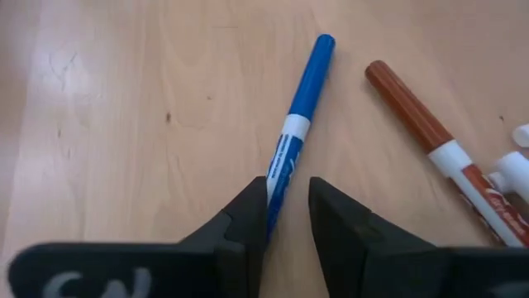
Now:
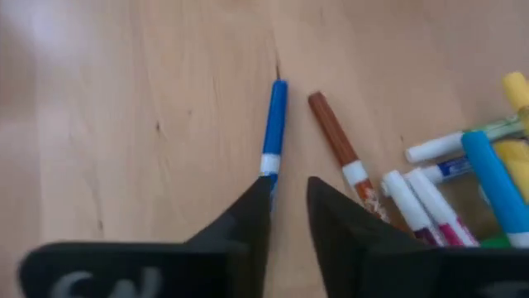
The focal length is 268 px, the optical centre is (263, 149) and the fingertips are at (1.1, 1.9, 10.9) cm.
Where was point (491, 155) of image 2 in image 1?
out of view
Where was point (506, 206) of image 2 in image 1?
out of view
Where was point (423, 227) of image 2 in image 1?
out of view
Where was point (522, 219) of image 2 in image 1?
out of view
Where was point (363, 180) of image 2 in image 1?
[467, 165]
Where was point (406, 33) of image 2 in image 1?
out of view
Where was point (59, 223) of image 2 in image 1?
[30, 239]
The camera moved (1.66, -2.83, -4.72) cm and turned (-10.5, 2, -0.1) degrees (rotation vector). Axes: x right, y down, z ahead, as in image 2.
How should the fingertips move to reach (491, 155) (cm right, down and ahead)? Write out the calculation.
Same point in image 1: out of view, so can't triangulate
Depth ≈ 12.3 cm
Right of the camera ≈ 10.6 cm
Down from the camera ≈ 0.2 cm
From the fingertips = (right, down, depth) - fingertips = (10.6, 0.2, 12.3) - (1.1, 1.9, 10.9) = (9.5, -1.7, 1.4) cm
Is that point where the fingertips would close? no
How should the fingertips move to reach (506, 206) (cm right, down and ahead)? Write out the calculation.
Same point in image 1: out of view, so can't triangulate
Depth ≈ 12.0 cm
Right of the camera = (x - centre x) × depth / focal length = (506 - 263) × 12.0 / 268 = 10.9 cm
Down from the camera = (y - centre y) × depth / focal length = (206 - 149) × 12.0 / 268 = 2.6 cm
From the fingertips = (right, down, depth) - fingertips = (10.9, 2.6, 12.0) - (1.1, 1.9, 10.9) = (9.8, 0.7, 1.1) cm
Is that point where the fingertips would close? no
